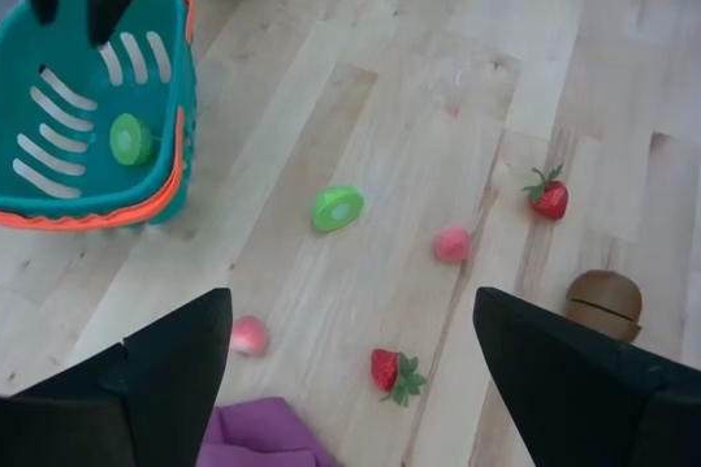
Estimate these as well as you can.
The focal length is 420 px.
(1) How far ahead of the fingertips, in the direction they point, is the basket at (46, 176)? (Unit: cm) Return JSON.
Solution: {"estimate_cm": 28.1}
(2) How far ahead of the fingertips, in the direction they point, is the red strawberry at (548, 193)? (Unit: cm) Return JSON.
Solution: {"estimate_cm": 26.7}
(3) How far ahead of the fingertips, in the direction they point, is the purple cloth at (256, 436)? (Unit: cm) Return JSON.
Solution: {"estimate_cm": 14.2}
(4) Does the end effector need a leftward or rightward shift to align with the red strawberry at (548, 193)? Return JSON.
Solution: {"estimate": "right"}
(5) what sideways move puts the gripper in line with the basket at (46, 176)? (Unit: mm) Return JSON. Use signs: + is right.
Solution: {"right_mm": -261}
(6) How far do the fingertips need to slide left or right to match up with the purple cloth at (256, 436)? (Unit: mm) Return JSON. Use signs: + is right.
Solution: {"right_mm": -57}
